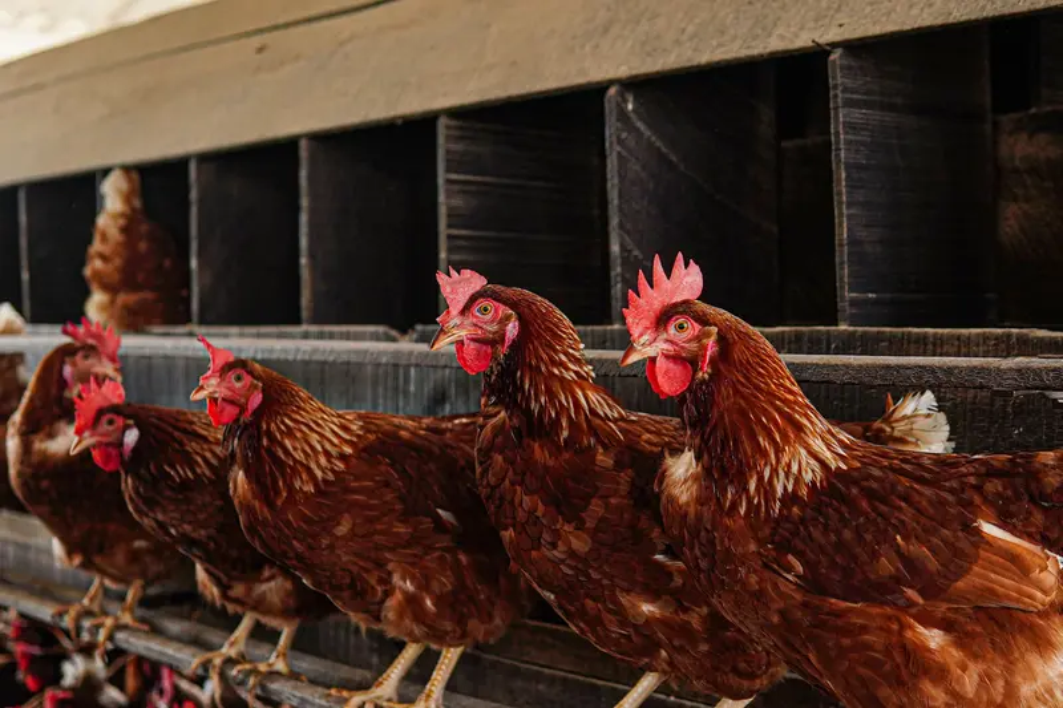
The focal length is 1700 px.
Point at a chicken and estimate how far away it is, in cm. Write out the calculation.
Position in the image: (81, 482)
Edges: (63, 328), (118, 626)
Size in the image = sqrt((118 - 63)^2 + (626 - 328)^2) = 303 px
Real size ≈ 37.1 cm
Distance = focal length * real size / size in the image = 1700 * 37.1 / 303 = 208.2 cm
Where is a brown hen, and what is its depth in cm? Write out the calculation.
Position in the image: (595, 494)
Edges: (444, 275), (735, 702)
Size in the image = sqrt((735 - 444)^2 + (702 - 275)^2) = 517 px
Real size ≈ 44.2 cm
Distance = focal length * real size / size in the image = 1700 * 44.2 / 517 = 145.3 cm
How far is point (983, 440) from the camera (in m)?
1.39
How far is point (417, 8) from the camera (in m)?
1.95
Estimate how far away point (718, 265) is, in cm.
169.5
